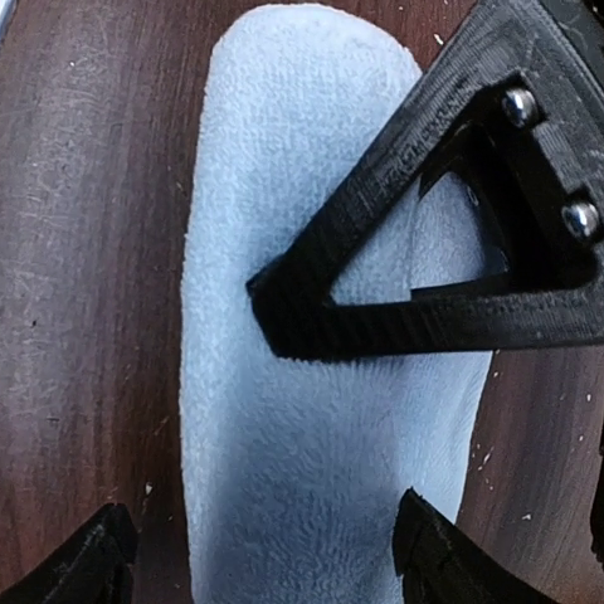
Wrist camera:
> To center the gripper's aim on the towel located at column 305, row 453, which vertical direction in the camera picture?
up
